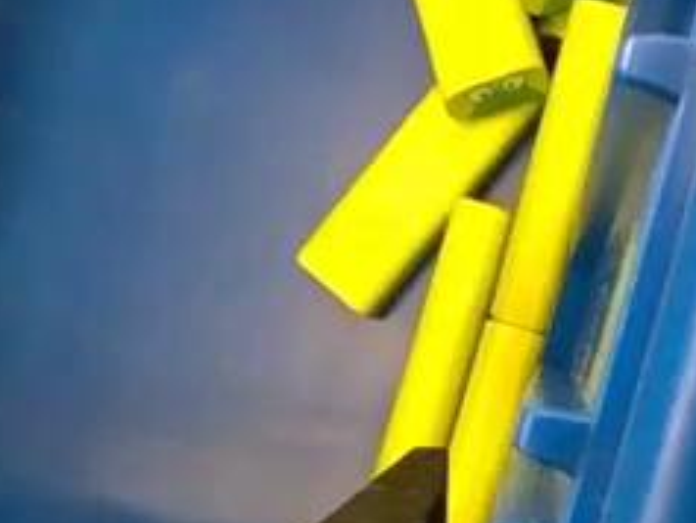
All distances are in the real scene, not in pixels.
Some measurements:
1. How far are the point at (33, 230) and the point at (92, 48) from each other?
approx 59 millimeters
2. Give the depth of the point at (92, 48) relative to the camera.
About 311 millimeters from the camera.
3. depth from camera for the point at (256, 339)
Looks like 278 millimeters.
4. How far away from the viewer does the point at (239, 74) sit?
Depth: 295 millimeters.
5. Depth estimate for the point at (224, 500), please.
272 millimeters from the camera.
